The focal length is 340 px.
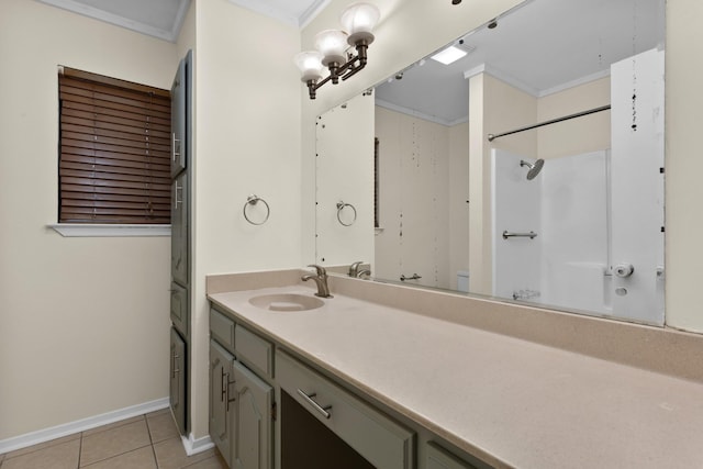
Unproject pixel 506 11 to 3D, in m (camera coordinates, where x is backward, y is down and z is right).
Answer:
(-1.11, -0.73, 0.51)

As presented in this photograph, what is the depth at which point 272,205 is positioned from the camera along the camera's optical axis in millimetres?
2092

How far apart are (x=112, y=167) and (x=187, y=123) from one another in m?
0.71

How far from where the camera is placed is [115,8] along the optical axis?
2.05 meters

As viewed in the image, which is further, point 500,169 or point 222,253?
point 222,253

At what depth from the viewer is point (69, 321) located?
2.01m

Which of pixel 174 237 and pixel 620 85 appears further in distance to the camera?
pixel 174 237

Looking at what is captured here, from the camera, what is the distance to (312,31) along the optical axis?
2.05 m

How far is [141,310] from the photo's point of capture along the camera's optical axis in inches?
87.8

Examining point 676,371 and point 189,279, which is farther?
point 189,279

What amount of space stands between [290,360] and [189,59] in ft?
5.45

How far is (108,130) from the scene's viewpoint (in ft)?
6.98

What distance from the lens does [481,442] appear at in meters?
0.53

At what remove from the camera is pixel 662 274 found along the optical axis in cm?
82

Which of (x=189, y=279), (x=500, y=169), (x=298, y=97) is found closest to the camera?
(x=500, y=169)

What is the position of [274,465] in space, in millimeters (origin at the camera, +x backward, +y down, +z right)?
(-1209, 822, -276)

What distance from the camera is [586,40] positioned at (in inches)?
37.9

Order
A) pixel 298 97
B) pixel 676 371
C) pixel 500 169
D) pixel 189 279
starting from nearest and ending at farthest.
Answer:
1. pixel 676 371
2. pixel 500 169
3. pixel 189 279
4. pixel 298 97

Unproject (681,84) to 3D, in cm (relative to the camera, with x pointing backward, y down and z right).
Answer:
(-77, -34, 75)

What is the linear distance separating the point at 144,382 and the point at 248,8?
2.43 m

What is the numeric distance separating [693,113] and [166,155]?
2599 mm

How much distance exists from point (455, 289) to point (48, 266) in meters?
2.23

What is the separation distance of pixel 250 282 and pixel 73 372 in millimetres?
1199
